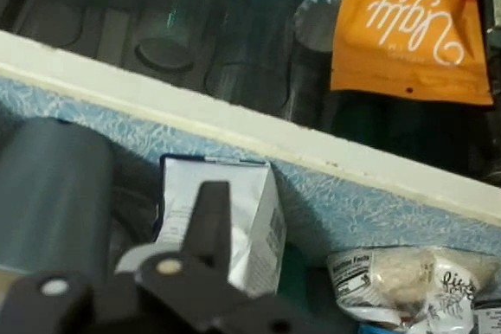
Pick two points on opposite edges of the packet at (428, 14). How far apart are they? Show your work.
True size ≈ 12.6 cm
Opposite edges: (341, 6), (480, 20)
Size in the image = sqrt((480 - 341)^2 + (20 - 6)^2) = 140 px
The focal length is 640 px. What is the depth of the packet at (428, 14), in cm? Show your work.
Distance from the camera = focal length * true size / size in the image = 640 * 12.6 / 140 = 57.6 cm
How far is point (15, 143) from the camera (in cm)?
37.4
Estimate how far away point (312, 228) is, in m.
0.466
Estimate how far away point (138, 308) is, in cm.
11.2
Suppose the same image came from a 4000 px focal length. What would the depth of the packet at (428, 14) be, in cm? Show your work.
Distance from the camera = focal length * true size / size in the image = 4000 * 12.6 / 140 = 360.0 cm
